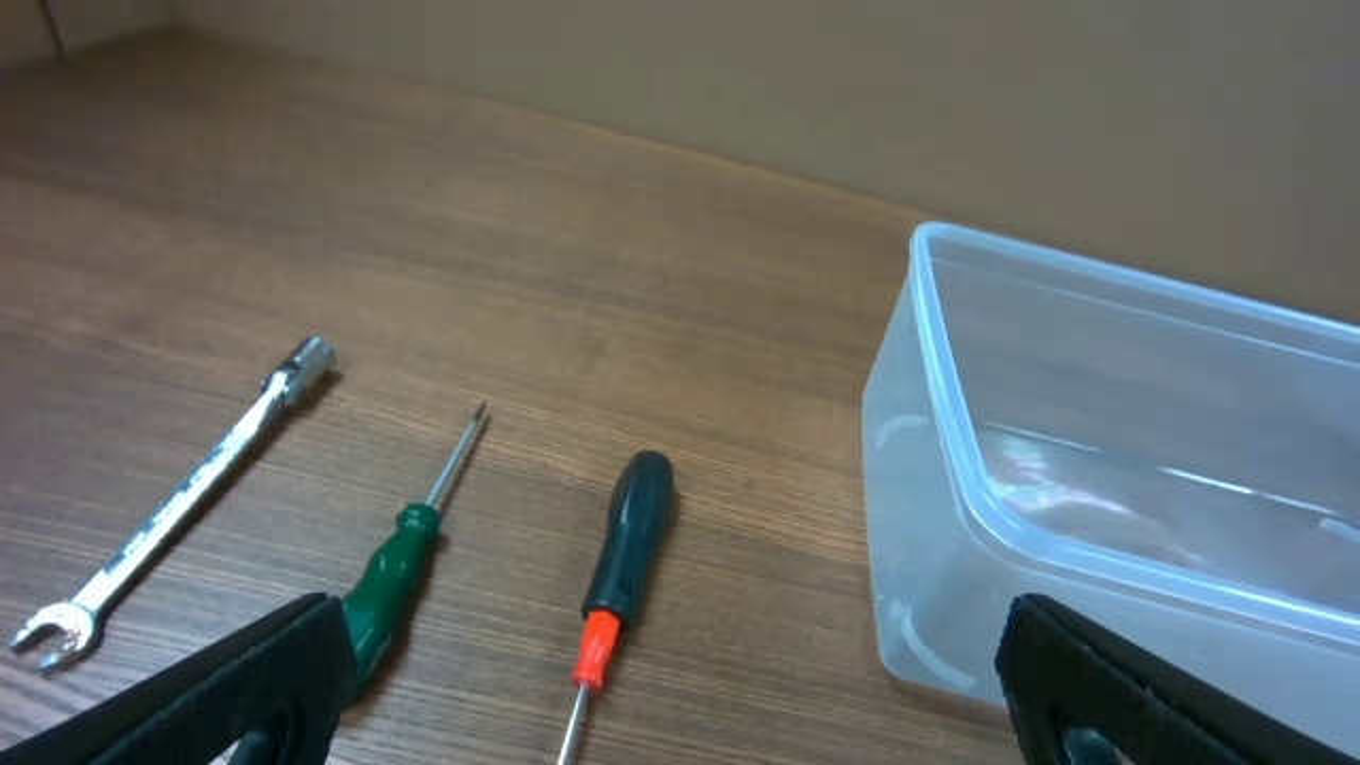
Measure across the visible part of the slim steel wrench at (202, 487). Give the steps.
Physical span: about 13.6 cm
Endpoints: (62, 631), (334, 353)
Span in the image = sqrt((334 - 62)^2 + (631 - 353)^2) = 389 px
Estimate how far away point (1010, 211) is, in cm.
56.9
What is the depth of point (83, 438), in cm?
25.7
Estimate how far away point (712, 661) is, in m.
0.24
